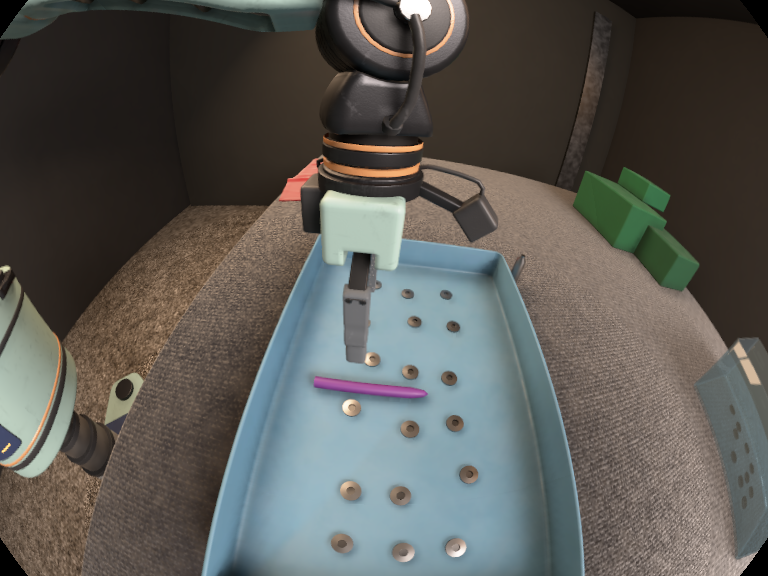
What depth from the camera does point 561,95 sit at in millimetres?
1515

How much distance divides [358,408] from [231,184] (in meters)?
2.670

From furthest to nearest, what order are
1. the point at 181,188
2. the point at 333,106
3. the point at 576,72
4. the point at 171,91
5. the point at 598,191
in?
the point at 181,188
the point at 171,91
the point at 576,72
the point at 598,191
the point at 333,106

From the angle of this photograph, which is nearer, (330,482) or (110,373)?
(330,482)

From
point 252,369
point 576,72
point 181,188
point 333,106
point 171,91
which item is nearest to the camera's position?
point 333,106

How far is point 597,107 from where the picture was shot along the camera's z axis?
4.888 feet

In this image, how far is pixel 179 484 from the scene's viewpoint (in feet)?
0.713

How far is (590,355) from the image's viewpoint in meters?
0.432

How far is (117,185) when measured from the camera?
1.368m

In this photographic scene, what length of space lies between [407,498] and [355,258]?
0.270 m

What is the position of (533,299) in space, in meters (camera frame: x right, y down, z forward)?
(0.328, 0.025, 0.545)

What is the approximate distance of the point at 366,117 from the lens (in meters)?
0.118

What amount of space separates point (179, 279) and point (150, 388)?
1.648 meters

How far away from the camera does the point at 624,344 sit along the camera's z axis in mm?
455

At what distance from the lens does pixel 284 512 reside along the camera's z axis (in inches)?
8.76

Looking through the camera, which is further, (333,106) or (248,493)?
(248,493)

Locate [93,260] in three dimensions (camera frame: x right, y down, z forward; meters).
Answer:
(-2.213, -0.210, 1.255)

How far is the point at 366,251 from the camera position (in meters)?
0.161

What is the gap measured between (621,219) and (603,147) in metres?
1.747

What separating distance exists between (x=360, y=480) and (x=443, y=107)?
2239 millimetres

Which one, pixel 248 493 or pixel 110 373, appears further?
pixel 110 373

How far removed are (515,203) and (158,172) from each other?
9.433 ft

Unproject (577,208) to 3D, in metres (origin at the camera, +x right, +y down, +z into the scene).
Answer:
(0.929, -0.382, 1.062)
